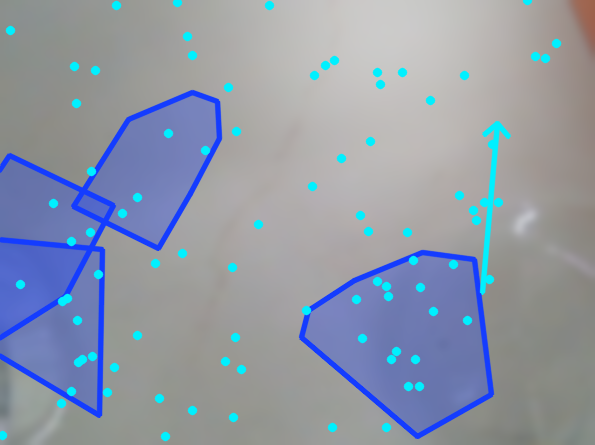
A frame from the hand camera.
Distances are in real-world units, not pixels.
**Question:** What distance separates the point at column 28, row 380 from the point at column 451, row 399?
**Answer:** ~16 centimetres

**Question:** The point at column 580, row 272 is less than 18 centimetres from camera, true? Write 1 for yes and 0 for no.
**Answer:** 0

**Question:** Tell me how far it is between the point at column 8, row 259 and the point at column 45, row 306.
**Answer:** ~2 centimetres

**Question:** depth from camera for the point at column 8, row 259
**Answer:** ~22 centimetres

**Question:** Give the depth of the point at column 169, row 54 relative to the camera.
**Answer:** ~24 centimetres

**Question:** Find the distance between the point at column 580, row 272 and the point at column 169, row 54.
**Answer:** ~19 centimetres

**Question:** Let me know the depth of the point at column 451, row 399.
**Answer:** ~23 centimetres

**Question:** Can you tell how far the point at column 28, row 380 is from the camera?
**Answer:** ~22 centimetres

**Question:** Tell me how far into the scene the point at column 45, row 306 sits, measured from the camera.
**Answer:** ~22 centimetres

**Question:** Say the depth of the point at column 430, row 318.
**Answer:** ~23 centimetres

